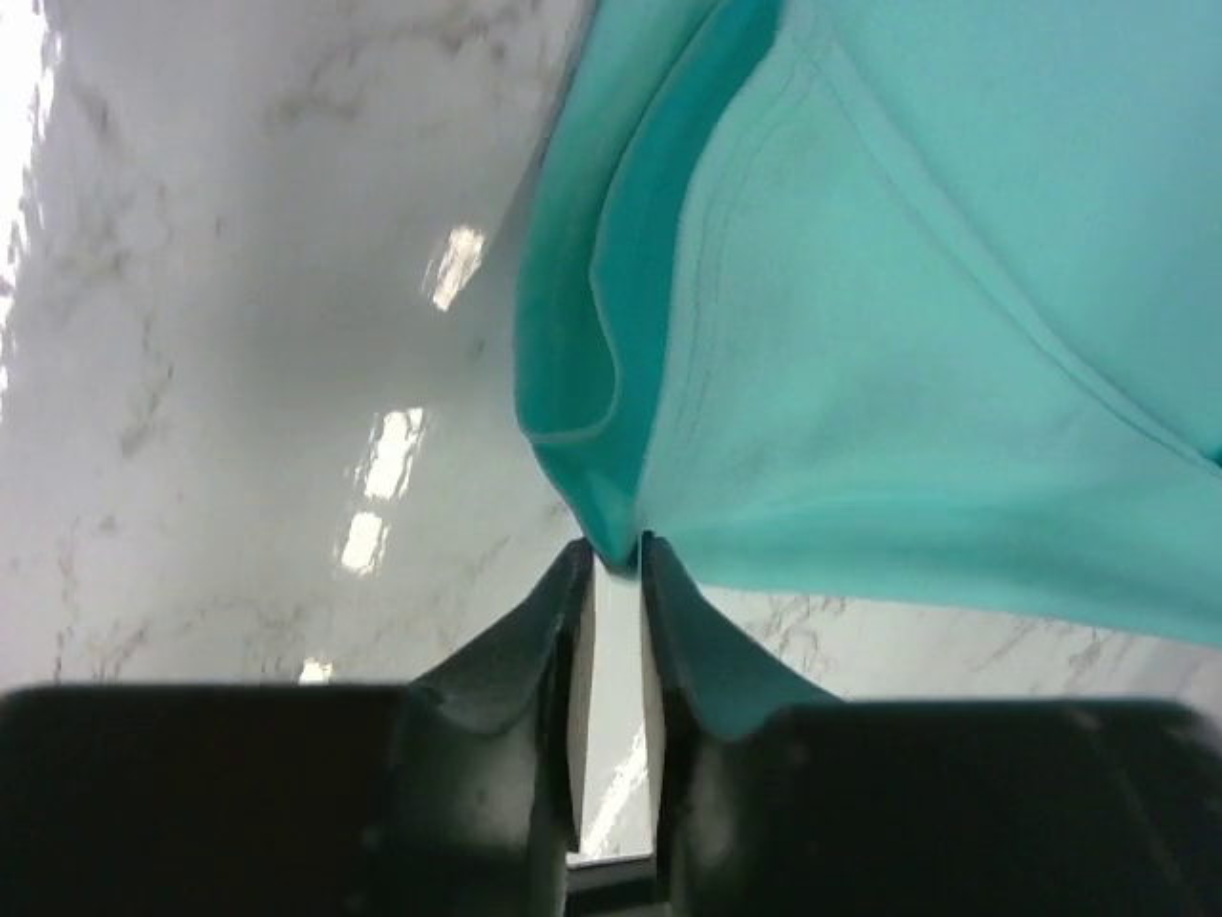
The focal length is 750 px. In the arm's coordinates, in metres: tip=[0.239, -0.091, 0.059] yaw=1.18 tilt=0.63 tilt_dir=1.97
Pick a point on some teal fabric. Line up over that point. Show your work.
Teal fabric: pixel (930, 276)
Spot straight below the gripper: (536, 471)
Error right in the image: about 0.129 m
Error up in the image: about 0.035 m
Image right, in the arm's axes = (cos(yaw), sin(yaw)) = (cos(1.18), sin(1.18)) = (0.381, 0.925)
Image up, in the arm's axes = (-sin(yaw), cos(yaw)) = (-0.925, 0.381)
Move = error right * image right + error up * image up = 0.129 * (0.381, 0.925) + 0.035 * (-0.925, 0.381) = (0.017, 0.133) m
Goal = tip + move = (0.239, -0.091) + (0.017, 0.133) = (0.256, 0.042) m
Distance to move = sqrt(0.017^2 + 0.133^2) = 0.134 m
Lined up to begin with (within 0.02 m)? 0.134 >= 0.02, so no
